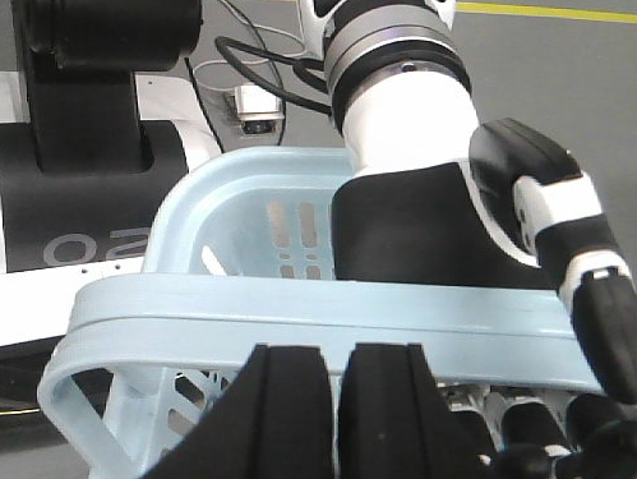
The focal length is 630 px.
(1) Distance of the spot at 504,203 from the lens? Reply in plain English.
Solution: Approximately 17.5 centimeters.
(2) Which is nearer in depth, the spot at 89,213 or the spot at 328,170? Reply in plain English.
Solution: That would be the spot at 328,170.
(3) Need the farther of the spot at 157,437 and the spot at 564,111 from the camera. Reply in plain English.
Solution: It would be the spot at 564,111.
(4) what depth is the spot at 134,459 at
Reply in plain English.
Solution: The camera is 29.9 centimeters from the spot at 134,459.
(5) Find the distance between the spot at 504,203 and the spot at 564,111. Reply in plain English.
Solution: The distance is about 196.1 centimeters.
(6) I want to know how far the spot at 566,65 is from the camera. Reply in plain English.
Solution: Around 212.8 centimeters.
